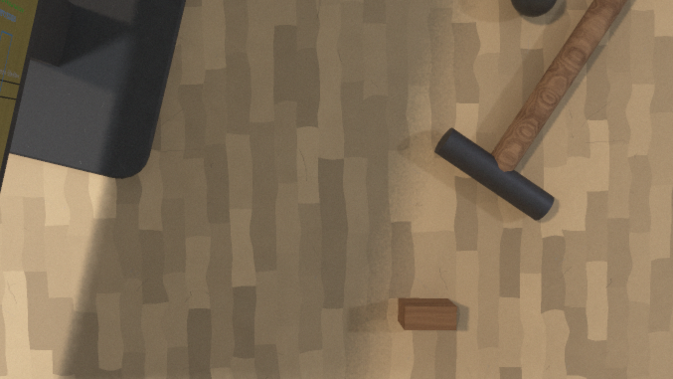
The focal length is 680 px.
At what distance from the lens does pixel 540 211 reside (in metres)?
0.603

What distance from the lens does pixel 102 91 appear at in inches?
22.60

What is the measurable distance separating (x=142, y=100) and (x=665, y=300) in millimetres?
513

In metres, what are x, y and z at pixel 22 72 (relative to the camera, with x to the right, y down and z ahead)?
(-0.222, -0.083, 0.467)

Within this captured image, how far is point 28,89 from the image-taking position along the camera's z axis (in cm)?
56.8

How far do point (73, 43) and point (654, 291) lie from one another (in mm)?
572

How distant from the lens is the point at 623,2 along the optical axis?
1.970 feet

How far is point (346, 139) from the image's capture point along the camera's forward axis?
1.994 feet

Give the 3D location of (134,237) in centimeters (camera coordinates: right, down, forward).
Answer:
(-18.0, 4.3, 59.5)

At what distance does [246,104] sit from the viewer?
1.958 ft

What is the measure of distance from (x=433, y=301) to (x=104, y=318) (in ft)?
0.968

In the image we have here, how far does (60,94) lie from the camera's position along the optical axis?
571 millimetres

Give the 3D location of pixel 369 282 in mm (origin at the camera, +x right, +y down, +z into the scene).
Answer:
(30, 84, 618)

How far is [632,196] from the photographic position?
2.090ft

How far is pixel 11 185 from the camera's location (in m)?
0.581

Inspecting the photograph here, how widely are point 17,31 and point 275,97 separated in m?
0.226
